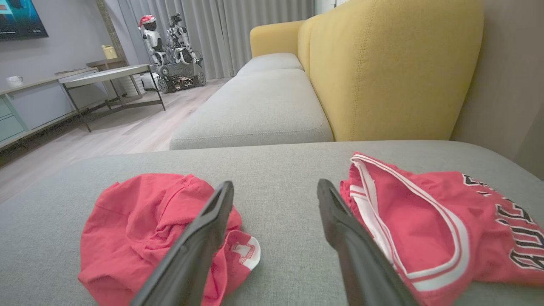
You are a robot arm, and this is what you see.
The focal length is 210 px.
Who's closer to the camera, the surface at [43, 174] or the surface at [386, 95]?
The surface at [386, 95]
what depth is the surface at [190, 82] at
3.147 meters
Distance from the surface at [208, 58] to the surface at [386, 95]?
3.684 meters
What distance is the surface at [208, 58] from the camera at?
3.495 meters
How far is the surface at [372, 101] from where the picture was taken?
0.537 meters
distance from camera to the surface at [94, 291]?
0.198 meters
